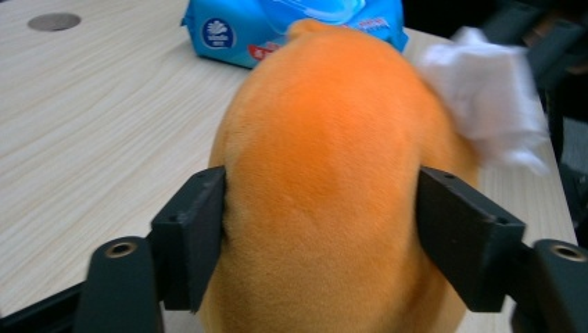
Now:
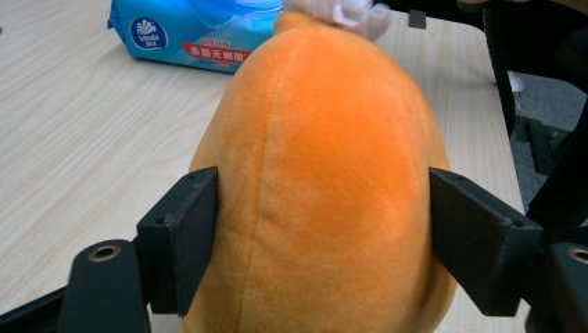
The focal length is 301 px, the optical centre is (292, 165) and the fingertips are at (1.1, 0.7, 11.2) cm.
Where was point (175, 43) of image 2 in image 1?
[241, 45]
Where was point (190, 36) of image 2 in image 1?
[257, 40]
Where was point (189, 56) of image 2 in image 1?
[252, 57]
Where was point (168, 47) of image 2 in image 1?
[234, 48]
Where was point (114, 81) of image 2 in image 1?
[179, 74]
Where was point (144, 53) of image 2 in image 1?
[210, 51]
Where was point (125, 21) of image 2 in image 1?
[198, 20]
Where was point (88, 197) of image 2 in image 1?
[155, 175]
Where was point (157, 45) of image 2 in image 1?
[224, 45]
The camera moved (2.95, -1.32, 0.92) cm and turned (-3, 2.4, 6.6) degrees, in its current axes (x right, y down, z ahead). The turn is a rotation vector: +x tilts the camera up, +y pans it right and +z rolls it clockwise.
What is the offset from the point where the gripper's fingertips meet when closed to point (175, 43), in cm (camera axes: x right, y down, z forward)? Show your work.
Same point in image 1: (241, 45)
Lens distortion: small
With the camera's turn undone = (241, 45) rotated by (3, -2.4, -6.6) degrees = (212, 33)
Shift in x = 212 - 175 = 37 px
Pixels from centre = 212 - 292 = -80 px
Depth = (focal length · move right - pixels from centre · move ahead) / shift = (301 · 2.95 - (-80) · 0.92) / 37 = (887.95 - (-73.6)) / 37 = 961.55 / 37 = 26.0 cm
Right of the camera = (x - centre x) · depth / focal length = (175 - 292) · 26.0 / 301 = -10.1 cm
Down from the camera = (y - centre y) · depth / focal length = (43 - 165) · 26.0 / 301 = -10.5 cm
Offset = (right, down, depth) - fingertips = (-10.1, -10.5, 26.0) - (1.1, 0.7, 11.2) = (-11.2, -11.2, 14.8) cm
Between the fingers? no
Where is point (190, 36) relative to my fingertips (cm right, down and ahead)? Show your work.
Same point in image 1: (257, 40)
Lens distortion: small
With the camera's turn undone = (257, 40) rotated by (3, -2.4, -6.6) degrees = (228, 26)
Shift in x = 228 - 190 = 38 px
Pixels from centre = 228 - 292 = -64 px
Depth = (focal length · move right - pixels from centre · move ahead) / shift = (301 · 2.95 - (-64) · 0.92) / 38 = (887.95 - (-58.88)) / 38 = 946.83 / 38 = 24.9 cm
Right of the camera = (x - centre x) · depth / focal length = (190 - 292) · 24.9 / 301 = -8.4 cm
Down from the camera = (y - centre y) · depth / focal length = (36 - 165) · 24.9 / 301 = -10.7 cm
Offset = (right, down, depth) - fingertips = (-8.4, -10.7, 24.9) - (1.1, 0.7, 11.2) = (-9.5, -11.4, 13.7) cm
Between the fingers? no
